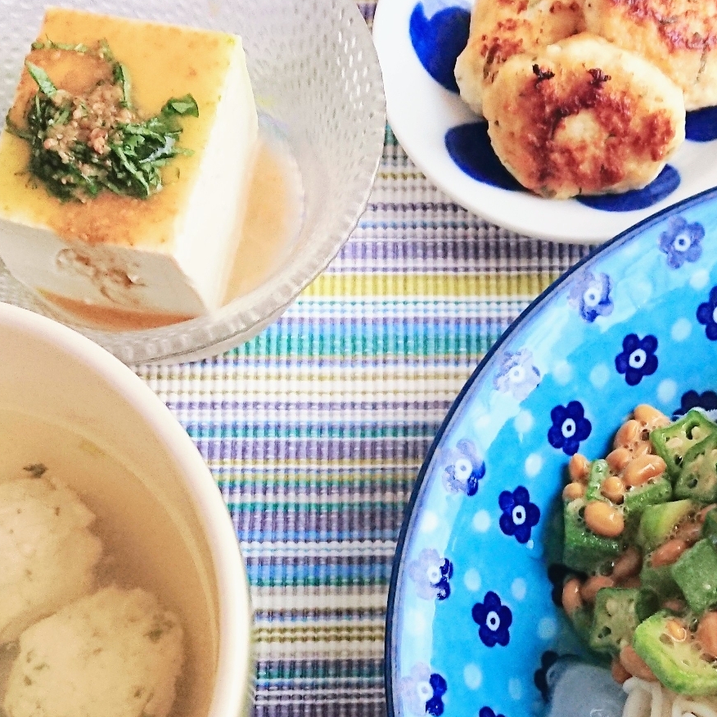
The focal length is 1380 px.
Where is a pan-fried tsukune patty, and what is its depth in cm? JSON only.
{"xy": [582, 119], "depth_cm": 36.3}
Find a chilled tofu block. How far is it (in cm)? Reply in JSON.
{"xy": [124, 168], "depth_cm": 32.5}
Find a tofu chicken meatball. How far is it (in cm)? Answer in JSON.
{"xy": [87, 701], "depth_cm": 27.2}
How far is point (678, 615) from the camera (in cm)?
32.1
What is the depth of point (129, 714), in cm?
26.9
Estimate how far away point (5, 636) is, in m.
0.289
